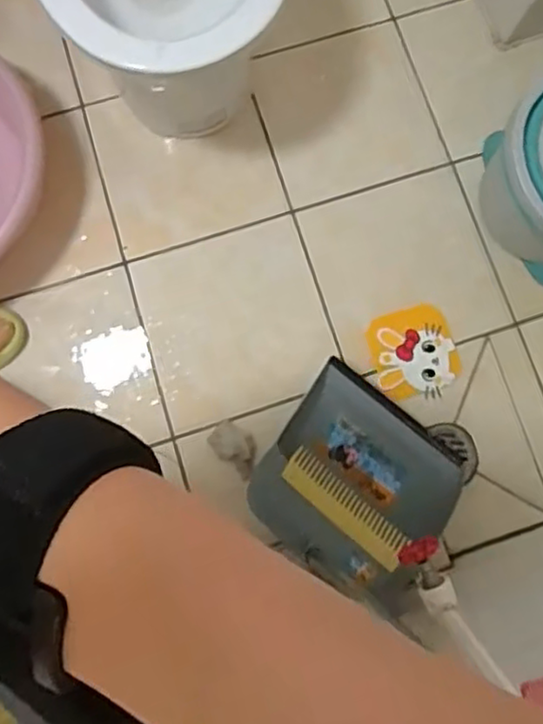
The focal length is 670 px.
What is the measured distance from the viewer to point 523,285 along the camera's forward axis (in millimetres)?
1190

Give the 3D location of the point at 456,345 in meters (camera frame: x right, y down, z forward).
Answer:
(0.324, -0.035, 1.179)

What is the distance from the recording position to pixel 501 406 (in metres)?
1.187

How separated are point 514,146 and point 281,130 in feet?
1.410

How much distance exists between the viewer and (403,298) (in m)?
1.184

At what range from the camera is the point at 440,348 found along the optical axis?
1.177 metres

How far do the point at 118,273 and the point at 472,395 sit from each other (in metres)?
0.649

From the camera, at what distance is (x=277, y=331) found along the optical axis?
121.2 cm

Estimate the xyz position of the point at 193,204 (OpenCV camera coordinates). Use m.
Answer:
(-0.140, -0.289, 1.174)

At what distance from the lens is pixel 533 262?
3.867 ft

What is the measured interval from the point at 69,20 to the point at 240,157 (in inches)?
18.81

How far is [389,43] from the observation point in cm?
122.4

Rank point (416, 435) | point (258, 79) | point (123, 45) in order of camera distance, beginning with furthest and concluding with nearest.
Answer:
point (258, 79)
point (416, 435)
point (123, 45)

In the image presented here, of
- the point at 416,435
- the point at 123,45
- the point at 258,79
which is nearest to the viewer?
the point at 123,45

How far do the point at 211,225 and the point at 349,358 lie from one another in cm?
33.8

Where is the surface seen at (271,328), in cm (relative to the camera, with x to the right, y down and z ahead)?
(0.0, -6.7, 121.2)

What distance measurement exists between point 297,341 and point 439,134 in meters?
0.471

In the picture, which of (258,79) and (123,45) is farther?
(258,79)

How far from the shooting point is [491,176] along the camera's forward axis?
1.164 meters

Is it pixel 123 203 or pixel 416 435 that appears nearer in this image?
pixel 416 435

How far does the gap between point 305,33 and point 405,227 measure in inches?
17.17

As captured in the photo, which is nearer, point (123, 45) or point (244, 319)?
point (123, 45)

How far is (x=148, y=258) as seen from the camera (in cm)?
117.7
